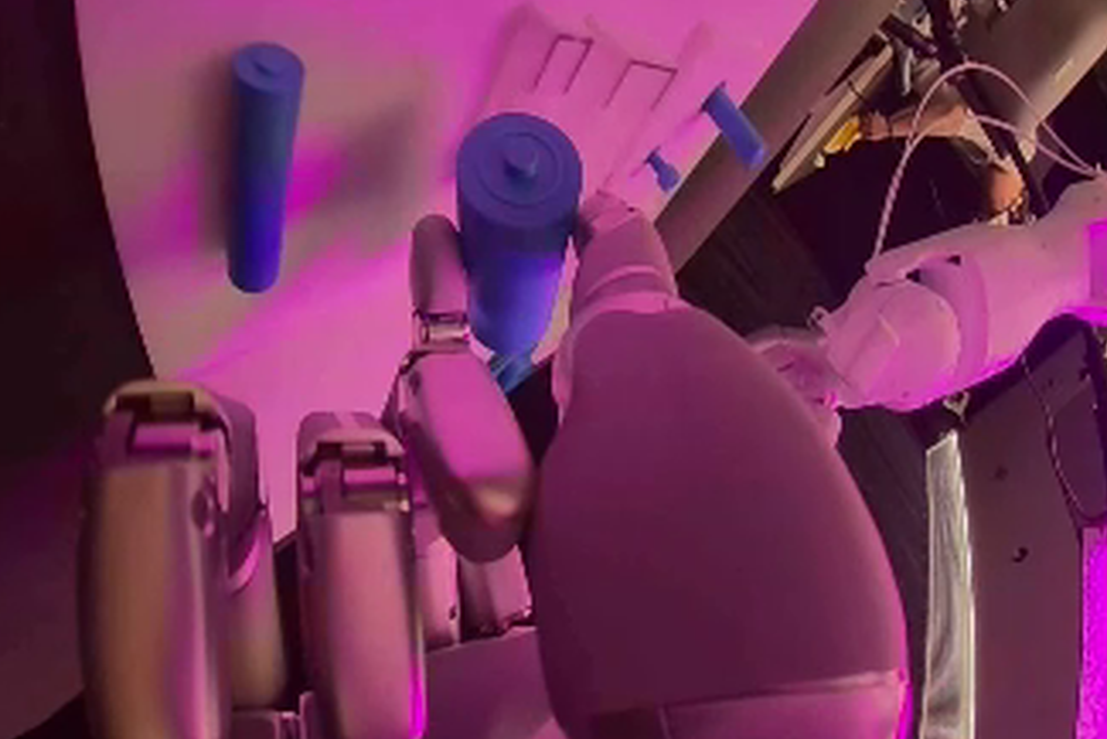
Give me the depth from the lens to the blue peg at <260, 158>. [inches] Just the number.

3.1

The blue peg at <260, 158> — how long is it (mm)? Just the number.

48

